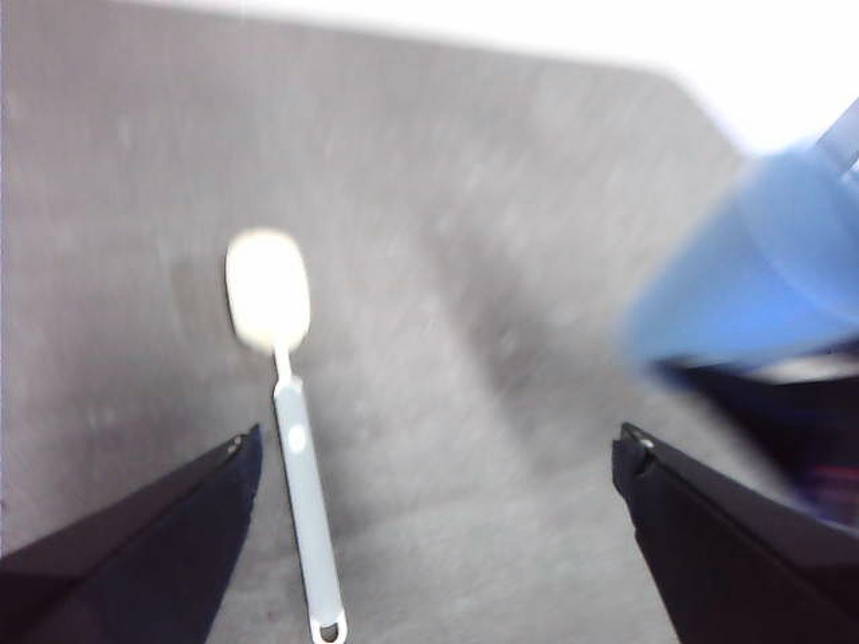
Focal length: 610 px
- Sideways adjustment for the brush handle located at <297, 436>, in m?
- 0.092 m to the left
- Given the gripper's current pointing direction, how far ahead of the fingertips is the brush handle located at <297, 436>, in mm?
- roughly 230 mm
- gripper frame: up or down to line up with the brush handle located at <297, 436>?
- down
